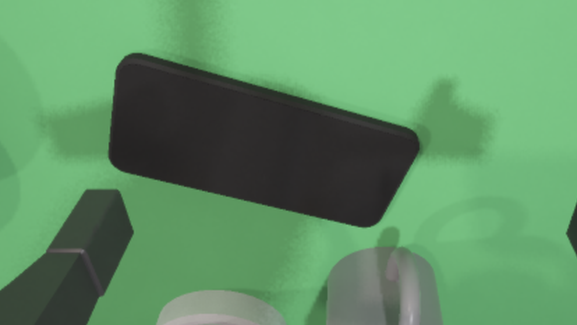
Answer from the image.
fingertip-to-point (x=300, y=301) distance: 23.8 cm
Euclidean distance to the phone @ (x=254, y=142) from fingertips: 13.1 cm
